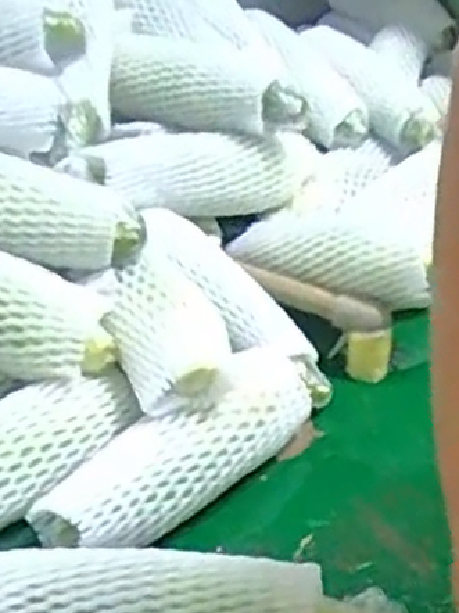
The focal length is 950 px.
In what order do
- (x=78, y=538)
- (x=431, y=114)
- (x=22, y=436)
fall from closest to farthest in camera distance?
(x=78, y=538), (x=22, y=436), (x=431, y=114)

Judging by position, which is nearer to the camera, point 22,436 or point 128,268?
point 22,436

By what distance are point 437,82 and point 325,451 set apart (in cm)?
61.4

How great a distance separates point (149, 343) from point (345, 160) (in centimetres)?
42.9

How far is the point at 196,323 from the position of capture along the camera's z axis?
2.200 feet

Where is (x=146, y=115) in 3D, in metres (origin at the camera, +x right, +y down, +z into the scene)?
(-0.074, -0.166, 0.875)

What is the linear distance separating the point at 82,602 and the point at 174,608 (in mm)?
48

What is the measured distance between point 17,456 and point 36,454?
0.040 feet

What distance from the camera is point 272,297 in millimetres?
744

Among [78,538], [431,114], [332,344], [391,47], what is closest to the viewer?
[78,538]

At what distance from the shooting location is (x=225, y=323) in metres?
0.69

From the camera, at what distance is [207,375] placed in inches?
23.08

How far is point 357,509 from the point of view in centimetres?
60.8

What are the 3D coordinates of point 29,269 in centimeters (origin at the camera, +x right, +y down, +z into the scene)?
(-12.9, -2.3, 62.3)

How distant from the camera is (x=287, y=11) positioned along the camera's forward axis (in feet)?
4.99

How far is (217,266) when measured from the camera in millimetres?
770

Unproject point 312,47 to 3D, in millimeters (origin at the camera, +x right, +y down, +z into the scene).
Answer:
(88, -274, 1087)

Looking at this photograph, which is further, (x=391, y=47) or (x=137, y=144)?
(x=391, y=47)

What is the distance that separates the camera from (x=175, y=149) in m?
0.80

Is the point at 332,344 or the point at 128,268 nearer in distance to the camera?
the point at 128,268

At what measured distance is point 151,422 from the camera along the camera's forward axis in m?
0.58

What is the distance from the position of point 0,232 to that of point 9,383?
9.9 cm

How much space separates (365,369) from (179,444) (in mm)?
208
